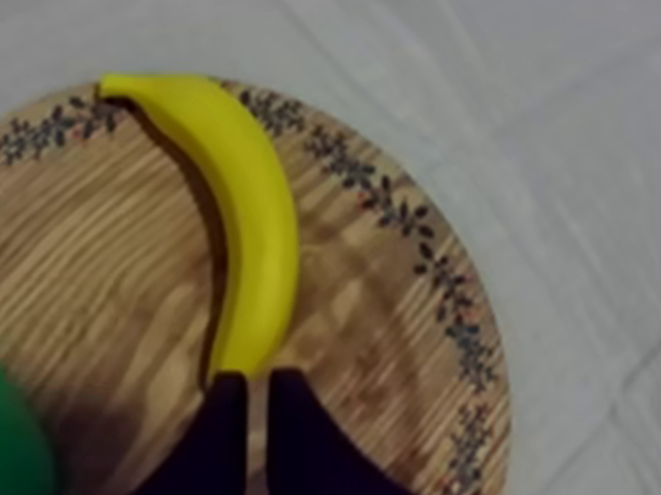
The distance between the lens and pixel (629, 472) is 14.1 inches.
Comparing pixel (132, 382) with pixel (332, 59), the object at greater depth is pixel (332, 59).
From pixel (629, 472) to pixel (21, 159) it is 15.3 inches.
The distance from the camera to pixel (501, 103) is 16.1 inches.
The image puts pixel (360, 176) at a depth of 13.4 inches.
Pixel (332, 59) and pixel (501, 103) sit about 4.5 inches from each other.
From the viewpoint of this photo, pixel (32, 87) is 12.4 inches away.
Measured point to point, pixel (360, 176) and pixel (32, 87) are 7.1 inches apart.
